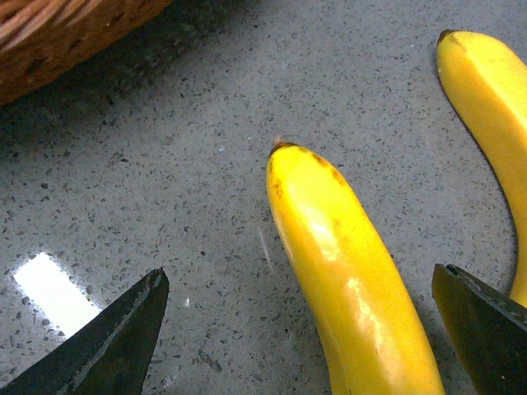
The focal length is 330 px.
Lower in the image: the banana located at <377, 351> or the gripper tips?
The banana located at <377, 351> is lower in the image.
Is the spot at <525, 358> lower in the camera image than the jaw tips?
Yes.
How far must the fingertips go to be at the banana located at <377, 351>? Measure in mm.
My estimate: 44 mm.
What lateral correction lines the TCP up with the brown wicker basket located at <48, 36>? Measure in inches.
About 3.3 in to the left.
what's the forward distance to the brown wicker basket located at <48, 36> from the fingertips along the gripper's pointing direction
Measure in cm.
Around 5.1 cm forward.
